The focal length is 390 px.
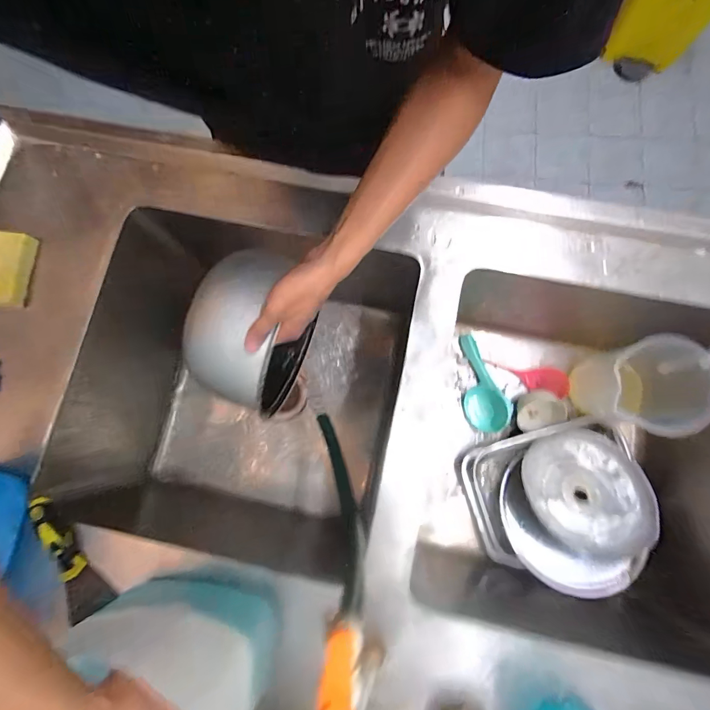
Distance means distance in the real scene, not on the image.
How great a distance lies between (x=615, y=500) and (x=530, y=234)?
508mm

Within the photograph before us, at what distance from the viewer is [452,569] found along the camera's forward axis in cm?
70.7

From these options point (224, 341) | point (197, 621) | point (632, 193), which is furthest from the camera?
point (632, 193)

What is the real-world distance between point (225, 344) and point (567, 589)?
2.335 ft

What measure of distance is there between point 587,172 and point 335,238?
1455 millimetres

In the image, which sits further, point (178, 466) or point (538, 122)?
point (538, 122)

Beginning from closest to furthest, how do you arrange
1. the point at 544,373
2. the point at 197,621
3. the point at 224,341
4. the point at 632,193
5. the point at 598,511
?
the point at 197,621 < the point at 224,341 < the point at 598,511 < the point at 544,373 < the point at 632,193

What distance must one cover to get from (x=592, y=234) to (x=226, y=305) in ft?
1.76

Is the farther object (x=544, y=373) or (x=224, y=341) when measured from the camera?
(x=544, y=373)

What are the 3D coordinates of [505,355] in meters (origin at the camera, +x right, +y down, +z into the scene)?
(0.320, 0.001, 0.817)

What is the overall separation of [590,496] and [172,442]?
0.82 m

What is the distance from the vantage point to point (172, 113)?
593mm

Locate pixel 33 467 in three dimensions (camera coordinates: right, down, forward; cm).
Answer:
(-43.3, 15.2, 52.8)

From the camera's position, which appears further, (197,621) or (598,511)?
(598,511)

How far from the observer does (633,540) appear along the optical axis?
0.67m

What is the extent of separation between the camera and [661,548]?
0.65 metres

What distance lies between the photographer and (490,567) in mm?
705

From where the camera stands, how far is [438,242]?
0.56 metres

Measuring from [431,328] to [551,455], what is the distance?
0.42 m

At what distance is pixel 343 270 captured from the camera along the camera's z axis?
1.327 feet

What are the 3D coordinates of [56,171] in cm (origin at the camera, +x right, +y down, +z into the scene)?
(-46.5, -28.7, 60.1)

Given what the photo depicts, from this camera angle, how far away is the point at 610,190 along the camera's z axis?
1366 mm

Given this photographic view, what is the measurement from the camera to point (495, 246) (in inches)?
22.01
